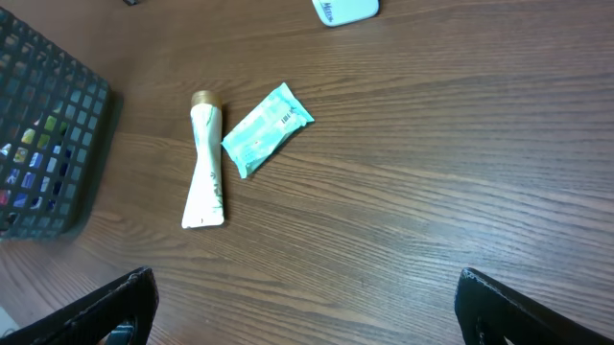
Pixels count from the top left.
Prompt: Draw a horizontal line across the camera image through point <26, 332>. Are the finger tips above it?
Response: Yes

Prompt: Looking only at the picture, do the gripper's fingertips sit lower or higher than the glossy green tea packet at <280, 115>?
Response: Lower

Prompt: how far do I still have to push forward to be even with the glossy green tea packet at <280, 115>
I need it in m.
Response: Approx. 0.359 m

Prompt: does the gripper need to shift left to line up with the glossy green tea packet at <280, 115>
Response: Yes

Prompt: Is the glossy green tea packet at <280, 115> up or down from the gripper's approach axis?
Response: Down

